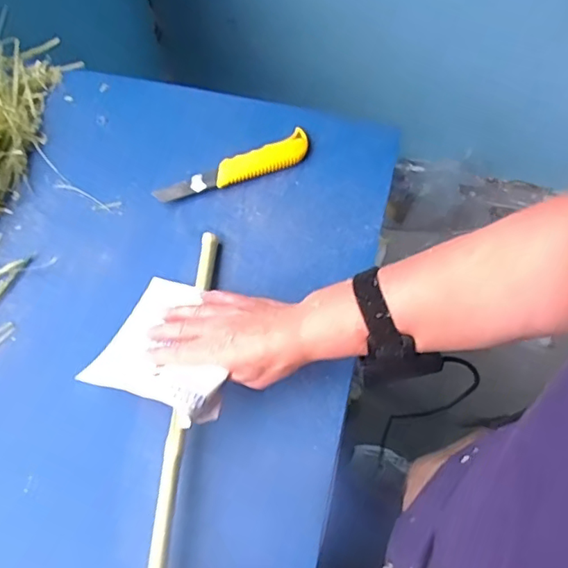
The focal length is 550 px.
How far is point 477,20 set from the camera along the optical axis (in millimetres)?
1145

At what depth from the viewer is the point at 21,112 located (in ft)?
2.12

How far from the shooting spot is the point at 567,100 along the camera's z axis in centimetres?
132.8

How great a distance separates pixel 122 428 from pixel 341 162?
38.9cm

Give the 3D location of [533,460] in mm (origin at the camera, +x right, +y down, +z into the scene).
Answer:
(107, 76, 236)

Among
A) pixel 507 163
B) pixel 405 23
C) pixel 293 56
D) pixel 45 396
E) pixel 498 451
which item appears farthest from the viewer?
pixel 507 163

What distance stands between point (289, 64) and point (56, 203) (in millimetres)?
984

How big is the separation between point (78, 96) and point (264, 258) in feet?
1.06

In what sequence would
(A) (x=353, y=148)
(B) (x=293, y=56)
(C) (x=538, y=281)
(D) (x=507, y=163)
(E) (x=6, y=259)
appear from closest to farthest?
(C) (x=538, y=281) < (E) (x=6, y=259) < (A) (x=353, y=148) < (B) (x=293, y=56) < (D) (x=507, y=163)

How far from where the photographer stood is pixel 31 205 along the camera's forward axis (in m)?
0.62

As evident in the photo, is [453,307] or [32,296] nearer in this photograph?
[453,307]

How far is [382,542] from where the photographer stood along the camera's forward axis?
46.88 inches

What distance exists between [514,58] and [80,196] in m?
1.02

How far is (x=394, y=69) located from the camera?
4.500ft

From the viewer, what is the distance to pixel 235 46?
1.41 meters

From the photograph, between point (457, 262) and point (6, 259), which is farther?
point (6, 259)

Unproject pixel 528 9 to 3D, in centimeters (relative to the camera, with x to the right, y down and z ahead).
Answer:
(46.7, -52.3, 108.6)

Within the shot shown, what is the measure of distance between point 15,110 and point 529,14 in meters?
0.96

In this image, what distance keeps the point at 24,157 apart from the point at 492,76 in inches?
42.54

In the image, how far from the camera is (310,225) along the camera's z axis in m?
0.63

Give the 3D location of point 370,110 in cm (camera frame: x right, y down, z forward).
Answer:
(23.5, -47.3, 153.1)

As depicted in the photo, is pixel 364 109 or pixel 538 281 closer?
pixel 538 281

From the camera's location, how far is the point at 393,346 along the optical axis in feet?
1.39
